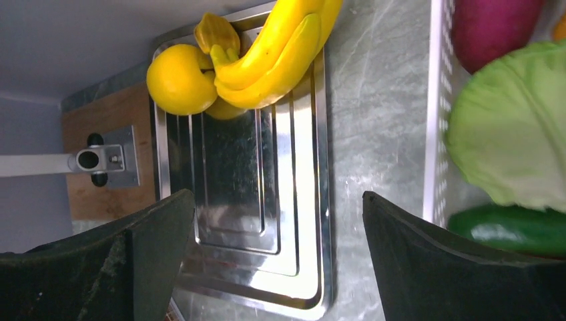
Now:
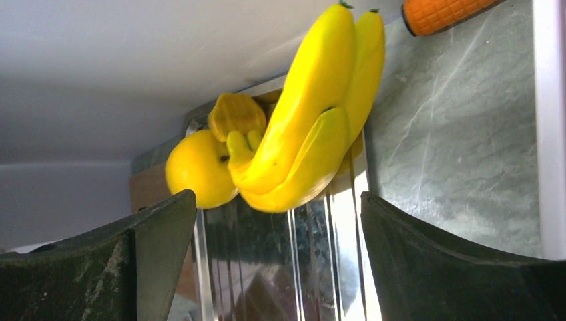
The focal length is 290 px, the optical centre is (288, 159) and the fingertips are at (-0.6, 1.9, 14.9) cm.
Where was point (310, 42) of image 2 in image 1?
out of view
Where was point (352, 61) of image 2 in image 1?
out of view
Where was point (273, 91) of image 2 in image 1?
[249, 19]
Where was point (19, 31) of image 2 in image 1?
out of view
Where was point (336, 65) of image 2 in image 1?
out of view
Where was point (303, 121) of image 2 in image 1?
[294, 18]
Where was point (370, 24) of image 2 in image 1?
out of view
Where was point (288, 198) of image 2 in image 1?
[273, 84]
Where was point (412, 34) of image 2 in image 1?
out of view
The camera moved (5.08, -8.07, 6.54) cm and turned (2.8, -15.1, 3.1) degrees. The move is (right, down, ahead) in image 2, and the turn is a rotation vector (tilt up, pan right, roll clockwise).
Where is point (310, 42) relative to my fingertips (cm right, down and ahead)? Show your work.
Match in image 1: out of view, so can't triangulate
Estimated depth ≈ 15.2 cm
Right of the camera = (x − centre x) × depth / focal length = (310 − 288) × 15.2 / 290 = 1.2 cm
Down from the camera = (y − centre y) × depth / focal length = (42 − 159) × 15.2 / 290 = -6.1 cm
From the fingertips = (right, down, depth) − fingertips = (1.2, -6.1, 15.2) − (-0.6, 1.9, 14.9) = (1.8, -8.0, 0.3) cm
Between the fingers? no
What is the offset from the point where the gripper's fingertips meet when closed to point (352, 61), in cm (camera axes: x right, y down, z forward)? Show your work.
Match in image 1: out of view, so can't triangulate
Estimated depth ≈ 15.8 cm
Right of the camera = (x − centre x) × depth / focal length = (352 − 288) × 15.8 / 290 = 3.5 cm
Down from the camera = (y − centre y) × depth / focal length = (61 − 159) × 15.8 / 290 = -5.3 cm
From the fingertips = (right, down, depth) − fingertips = (3.5, -5.3, 15.8) − (-0.6, 1.9, 14.9) = (4.1, -7.2, 0.9) cm
Between the fingers? no
